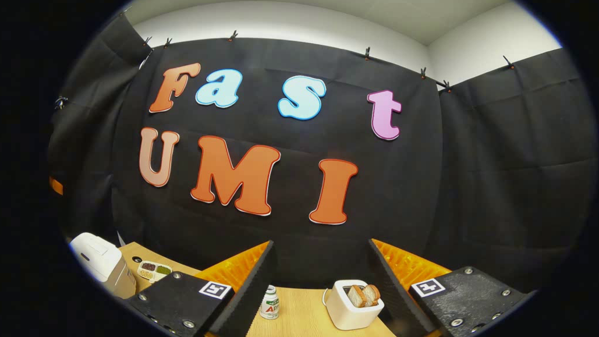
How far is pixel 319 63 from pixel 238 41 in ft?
1.607

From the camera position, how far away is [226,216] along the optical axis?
730 mm

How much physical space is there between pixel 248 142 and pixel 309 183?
0.315 m

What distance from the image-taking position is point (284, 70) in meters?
0.767

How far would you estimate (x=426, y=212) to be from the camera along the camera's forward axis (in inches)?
29.76

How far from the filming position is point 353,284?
49.9 cm

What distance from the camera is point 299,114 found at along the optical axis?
756 mm

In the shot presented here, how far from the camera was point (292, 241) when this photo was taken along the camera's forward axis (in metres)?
0.735

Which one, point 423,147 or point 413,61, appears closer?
point 423,147

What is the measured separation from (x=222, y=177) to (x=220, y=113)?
1.027 feet

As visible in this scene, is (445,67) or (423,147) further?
(445,67)

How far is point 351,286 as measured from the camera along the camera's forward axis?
48.5 centimetres

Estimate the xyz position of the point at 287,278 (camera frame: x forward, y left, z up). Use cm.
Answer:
(72.7, 7.3, -57.8)

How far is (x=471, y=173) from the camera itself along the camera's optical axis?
0.613 m

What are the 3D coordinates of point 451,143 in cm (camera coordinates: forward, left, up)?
(78.1, -84.1, 15.1)

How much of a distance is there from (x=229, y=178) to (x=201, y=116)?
1.135 ft

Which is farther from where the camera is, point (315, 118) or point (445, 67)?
point (445, 67)

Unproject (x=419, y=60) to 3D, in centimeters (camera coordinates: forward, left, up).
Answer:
(141.0, -128.4, 135.0)

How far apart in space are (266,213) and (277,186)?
5.41 inches

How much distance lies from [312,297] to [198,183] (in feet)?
2.405

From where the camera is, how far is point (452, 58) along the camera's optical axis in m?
1.136
